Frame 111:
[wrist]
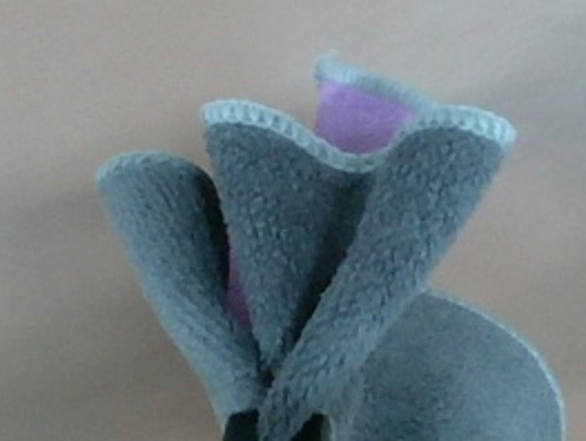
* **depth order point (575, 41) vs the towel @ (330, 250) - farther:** point (575, 41)
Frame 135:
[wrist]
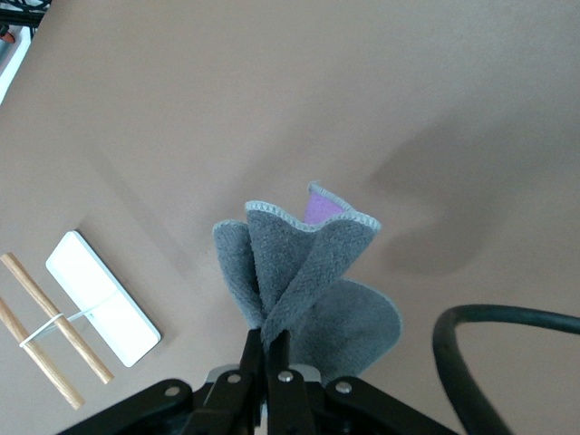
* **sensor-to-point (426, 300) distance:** 42 cm
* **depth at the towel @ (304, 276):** 18 cm
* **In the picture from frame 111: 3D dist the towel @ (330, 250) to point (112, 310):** 25 cm
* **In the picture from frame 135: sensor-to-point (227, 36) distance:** 43 cm
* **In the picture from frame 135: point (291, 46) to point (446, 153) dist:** 21 cm
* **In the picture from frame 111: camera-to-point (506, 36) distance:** 37 cm
